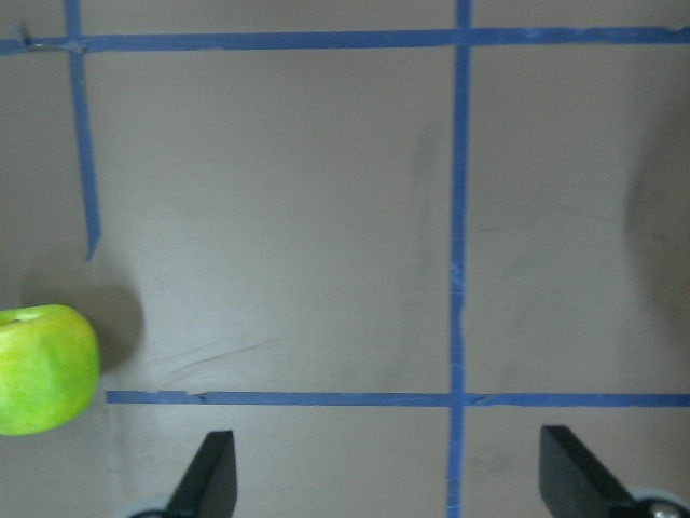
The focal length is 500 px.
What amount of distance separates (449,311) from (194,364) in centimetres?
17.9

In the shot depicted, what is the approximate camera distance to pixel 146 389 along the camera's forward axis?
354 mm

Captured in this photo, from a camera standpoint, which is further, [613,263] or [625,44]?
[613,263]

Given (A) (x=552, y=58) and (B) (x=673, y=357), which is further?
(B) (x=673, y=357)

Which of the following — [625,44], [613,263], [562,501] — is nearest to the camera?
[562,501]

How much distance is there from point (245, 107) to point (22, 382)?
214 mm

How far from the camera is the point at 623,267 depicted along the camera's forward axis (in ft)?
1.07

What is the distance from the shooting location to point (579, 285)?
329mm

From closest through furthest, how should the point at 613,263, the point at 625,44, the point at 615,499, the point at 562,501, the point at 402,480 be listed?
the point at 615,499
the point at 562,501
the point at 625,44
the point at 613,263
the point at 402,480

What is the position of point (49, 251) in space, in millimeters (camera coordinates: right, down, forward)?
(-201, -6, 338)

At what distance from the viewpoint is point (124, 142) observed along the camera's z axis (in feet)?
1.05

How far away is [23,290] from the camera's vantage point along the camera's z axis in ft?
1.13

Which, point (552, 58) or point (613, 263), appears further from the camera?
point (613, 263)

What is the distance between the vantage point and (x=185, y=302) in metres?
0.34

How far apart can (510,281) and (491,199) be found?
5.6cm

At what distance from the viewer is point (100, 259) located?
33.7 centimetres

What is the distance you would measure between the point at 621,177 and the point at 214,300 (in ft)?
0.91

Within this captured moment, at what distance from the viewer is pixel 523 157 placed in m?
0.31

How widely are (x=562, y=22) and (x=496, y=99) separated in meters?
0.06

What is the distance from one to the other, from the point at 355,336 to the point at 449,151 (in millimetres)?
136

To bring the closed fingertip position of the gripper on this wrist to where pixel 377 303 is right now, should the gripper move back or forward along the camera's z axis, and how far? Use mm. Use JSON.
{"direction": "forward", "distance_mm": 175}

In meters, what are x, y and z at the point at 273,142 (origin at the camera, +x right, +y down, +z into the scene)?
(-0.046, -0.075, 0.317)

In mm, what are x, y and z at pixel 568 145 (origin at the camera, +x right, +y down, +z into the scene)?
(139, -72, 311)

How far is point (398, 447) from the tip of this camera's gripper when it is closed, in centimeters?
21.1

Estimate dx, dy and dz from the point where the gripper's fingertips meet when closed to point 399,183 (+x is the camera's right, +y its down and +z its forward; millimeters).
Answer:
(22, -107, 159)

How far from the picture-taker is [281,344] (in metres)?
0.34

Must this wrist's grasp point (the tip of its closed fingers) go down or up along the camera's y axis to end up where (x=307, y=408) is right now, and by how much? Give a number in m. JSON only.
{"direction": "down", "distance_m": 0.046}
